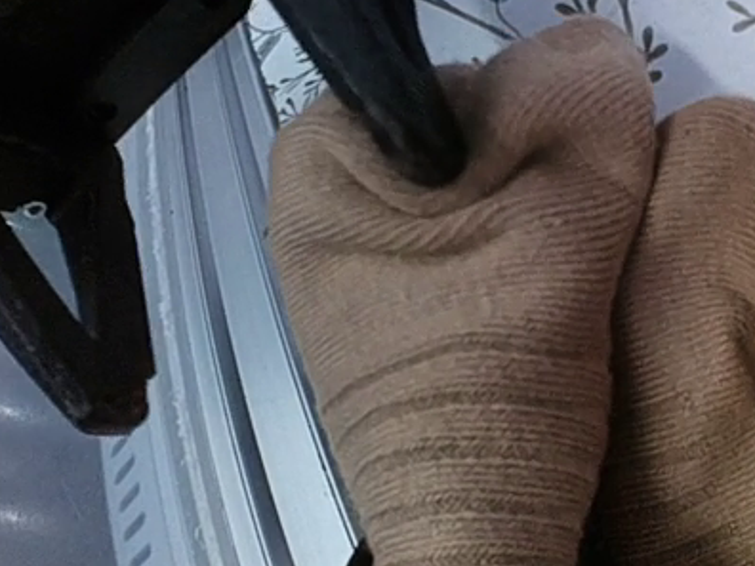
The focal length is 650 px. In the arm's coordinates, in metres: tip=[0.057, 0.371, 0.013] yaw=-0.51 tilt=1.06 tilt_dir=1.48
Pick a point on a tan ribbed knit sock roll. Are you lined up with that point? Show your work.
Tan ribbed knit sock roll: at (452, 305)
Spot straight below the gripper: (483, 528)
Gap right in the image ≈ 0.018 m (measured in the arm's xy plane; from this camera angle, the point appears left of the landing spot)
Gap up in the image ≈ 0.027 m
Image right, in the arm's axes = (cos(yaw), sin(yaw)) = (cos(-0.51), sin(-0.51)) = (0.873, -0.488)
Image up, in the arm's axes = (-sin(yaw), cos(yaw)) = (0.488, 0.873)
Move = gap right * image right + gap up * image up = 0.018 * (0.873, -0.488) + 0.027 * (0.488, 0.873) = (0.029, 0.015) m
Goal = tip + move = (0.057, 0.371) + (0.029, 0.015) = (0.086, 0.386) m
Distance to move = sqrt(0.029^2 + 0.015^2) = 0.033 m
Lined up (within 0.02 m)? 0.033 >= 0.02, so no
